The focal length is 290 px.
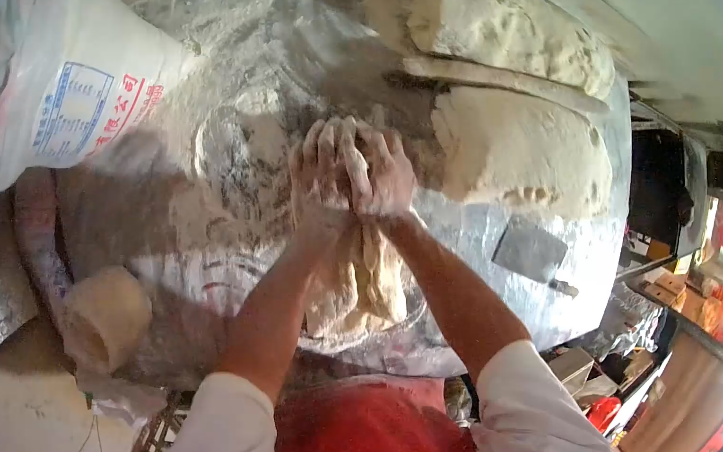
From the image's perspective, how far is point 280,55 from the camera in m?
0.37

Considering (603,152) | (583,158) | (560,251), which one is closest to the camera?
(583,158)

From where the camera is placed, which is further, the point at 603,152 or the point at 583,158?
the point at 603,152

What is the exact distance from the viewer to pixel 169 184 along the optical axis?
38.2 centimetres

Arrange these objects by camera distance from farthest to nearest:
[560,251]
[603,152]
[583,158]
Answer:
[560,251] → [603,152] → [583,158]

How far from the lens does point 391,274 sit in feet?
1.47

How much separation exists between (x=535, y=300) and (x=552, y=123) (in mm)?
384

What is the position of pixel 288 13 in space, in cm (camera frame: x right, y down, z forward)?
(-11.2, -33.3, 35.3)

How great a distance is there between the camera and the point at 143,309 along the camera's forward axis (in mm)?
393

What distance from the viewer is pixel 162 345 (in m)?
0.44

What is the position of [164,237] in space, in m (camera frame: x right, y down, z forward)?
(-0.322, 0.018, 0.396)

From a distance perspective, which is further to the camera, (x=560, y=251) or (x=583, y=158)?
(x=560, y=251)

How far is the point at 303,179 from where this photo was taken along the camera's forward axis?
384 millimetres

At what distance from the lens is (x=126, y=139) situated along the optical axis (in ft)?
1.15

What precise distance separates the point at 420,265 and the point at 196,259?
348mm

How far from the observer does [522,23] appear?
295mm

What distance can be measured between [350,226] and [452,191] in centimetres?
16.3

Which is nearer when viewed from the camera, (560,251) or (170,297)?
(170,297)

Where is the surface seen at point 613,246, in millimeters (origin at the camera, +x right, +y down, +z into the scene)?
(684, 51, 565)

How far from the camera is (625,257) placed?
4.746 ft

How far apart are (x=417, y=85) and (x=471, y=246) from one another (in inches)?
11.48

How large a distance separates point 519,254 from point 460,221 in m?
0.16

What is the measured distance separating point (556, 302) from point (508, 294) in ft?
0.57
